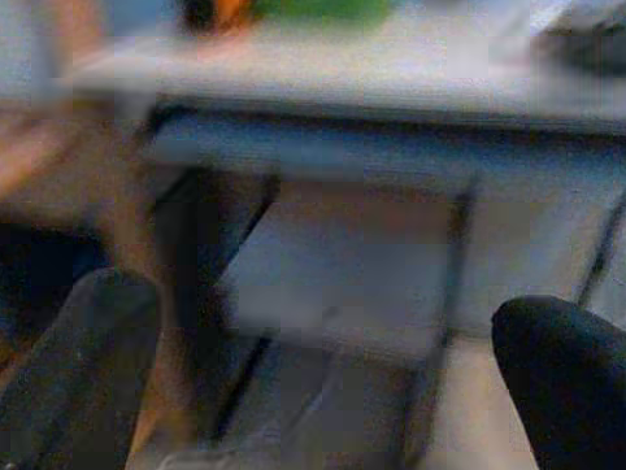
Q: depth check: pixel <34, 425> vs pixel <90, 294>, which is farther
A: pixel <90, 294>
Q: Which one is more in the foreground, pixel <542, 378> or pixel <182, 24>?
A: pixel <542, 378>
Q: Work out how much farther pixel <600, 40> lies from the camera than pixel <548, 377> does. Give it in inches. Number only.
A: 12.3
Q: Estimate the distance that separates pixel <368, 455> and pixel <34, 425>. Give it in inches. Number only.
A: 37.3
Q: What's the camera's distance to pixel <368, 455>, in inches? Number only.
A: 36.2
